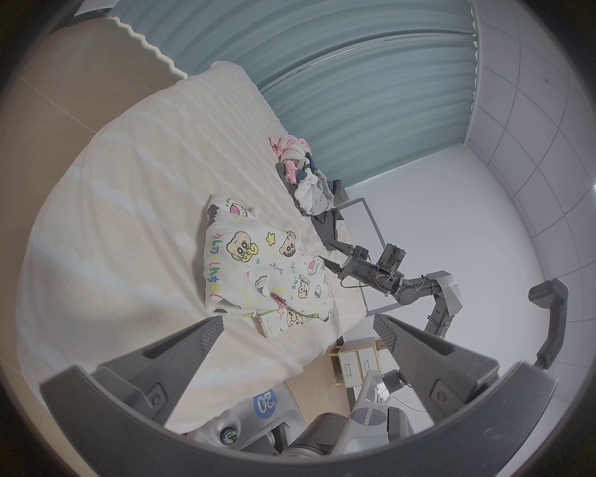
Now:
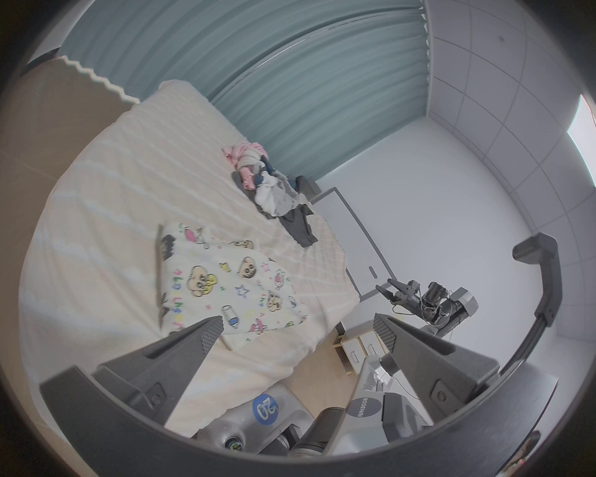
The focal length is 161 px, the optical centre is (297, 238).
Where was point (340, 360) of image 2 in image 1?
[332, 369]
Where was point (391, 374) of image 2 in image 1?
[390, 391]
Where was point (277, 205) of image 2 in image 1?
[314, 204]
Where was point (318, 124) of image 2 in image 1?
[358, 132]
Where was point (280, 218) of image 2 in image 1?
[312, 217]
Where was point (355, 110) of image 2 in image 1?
[396, 125]
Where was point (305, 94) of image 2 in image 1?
[352, 101]
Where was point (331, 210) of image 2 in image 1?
[356, 219]
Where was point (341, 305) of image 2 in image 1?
[351, 315]
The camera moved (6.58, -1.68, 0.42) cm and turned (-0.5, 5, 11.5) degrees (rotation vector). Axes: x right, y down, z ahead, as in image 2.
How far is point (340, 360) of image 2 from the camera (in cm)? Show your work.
Match in image 1: (332, 369)
Lens distortion: too large to triangulate
Depth ~ 138.0 cm
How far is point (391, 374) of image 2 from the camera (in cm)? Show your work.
Match in image 1: (390, 391)
Lens distortion: too large to triangulate
Depth ~ 41.3 cm
